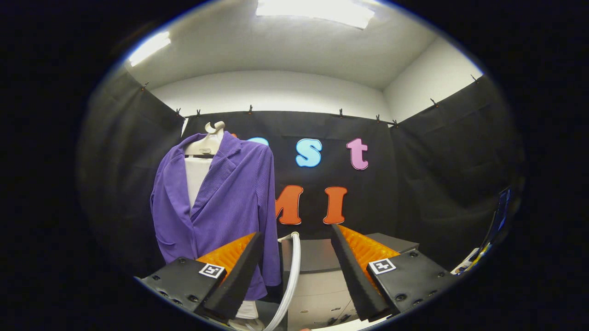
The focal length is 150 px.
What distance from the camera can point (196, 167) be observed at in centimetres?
39.1

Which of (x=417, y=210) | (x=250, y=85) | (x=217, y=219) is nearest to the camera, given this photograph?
(x=217, y=219)

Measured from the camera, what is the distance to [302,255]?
47.8 centimetres

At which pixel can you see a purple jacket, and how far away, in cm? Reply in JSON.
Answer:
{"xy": [220, 202], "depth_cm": 36.0}

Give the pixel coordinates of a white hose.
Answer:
[290, 280]

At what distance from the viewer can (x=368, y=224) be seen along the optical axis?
1018mm

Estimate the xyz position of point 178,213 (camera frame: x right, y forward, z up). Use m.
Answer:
(-0.332, 0.302, -0.132)

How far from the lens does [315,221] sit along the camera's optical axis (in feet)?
3.349

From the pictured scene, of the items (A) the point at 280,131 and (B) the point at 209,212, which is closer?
(B) the point at 209,212

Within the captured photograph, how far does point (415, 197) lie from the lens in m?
0.960

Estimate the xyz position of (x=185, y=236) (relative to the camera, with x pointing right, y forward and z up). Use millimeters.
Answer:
(-331, 307, -217)

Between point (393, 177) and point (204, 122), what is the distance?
1.824 m

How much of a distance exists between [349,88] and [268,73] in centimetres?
144.4

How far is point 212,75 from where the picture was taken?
194.5 centimetres

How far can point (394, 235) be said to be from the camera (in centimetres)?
98.6

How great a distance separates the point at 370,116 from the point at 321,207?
1.883m

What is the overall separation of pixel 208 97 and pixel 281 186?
214.2 cm

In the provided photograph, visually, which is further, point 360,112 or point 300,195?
point 360,112

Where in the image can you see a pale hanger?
(207, 142)

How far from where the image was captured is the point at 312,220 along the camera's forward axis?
1.021 m
